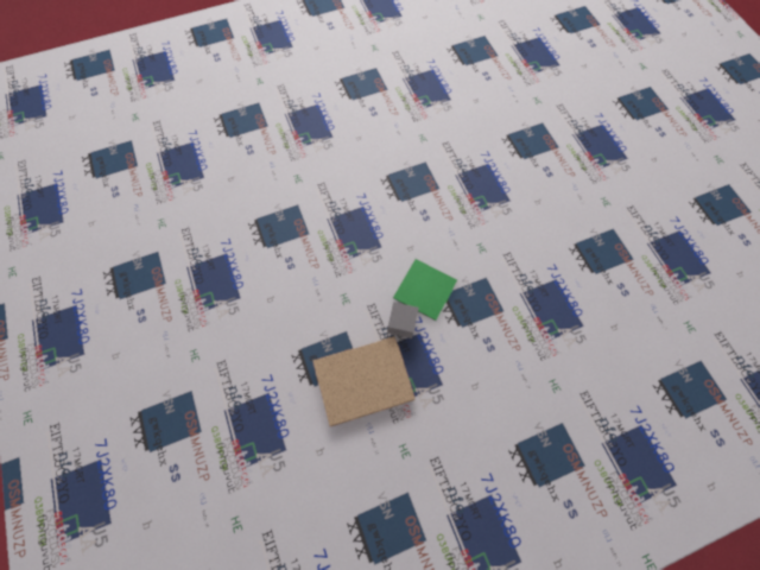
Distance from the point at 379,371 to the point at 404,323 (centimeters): 6 cm
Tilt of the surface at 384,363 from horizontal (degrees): 0 deg
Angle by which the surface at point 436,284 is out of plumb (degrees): 90 deg
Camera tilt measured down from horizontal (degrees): 70 deg
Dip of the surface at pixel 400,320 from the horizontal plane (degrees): 0 deg
